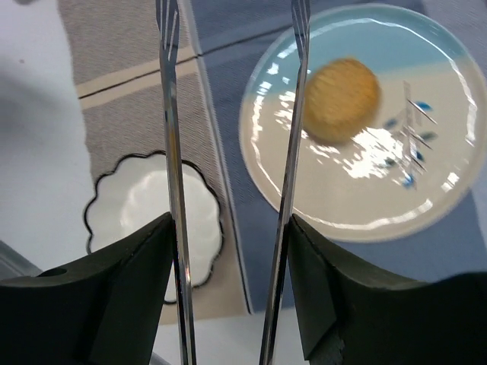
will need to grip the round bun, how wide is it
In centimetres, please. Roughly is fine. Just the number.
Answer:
6
